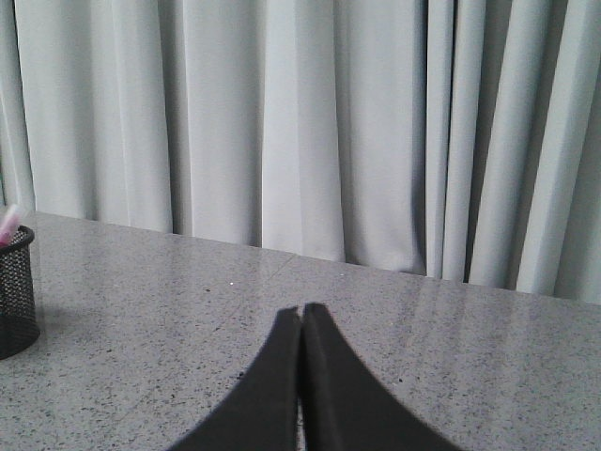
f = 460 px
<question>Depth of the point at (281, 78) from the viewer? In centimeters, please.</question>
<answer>63.0 centimeters</answer>
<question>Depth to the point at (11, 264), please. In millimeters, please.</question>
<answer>384 millimeters</answer>
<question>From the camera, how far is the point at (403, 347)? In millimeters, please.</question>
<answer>442 millimeters</answer>
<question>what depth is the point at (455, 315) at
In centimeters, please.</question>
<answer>51.4 centimeters</answer>
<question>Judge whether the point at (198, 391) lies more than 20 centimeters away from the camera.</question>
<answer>Yep</answer>
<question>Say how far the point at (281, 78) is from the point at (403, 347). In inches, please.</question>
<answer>15.2 inches</answer>
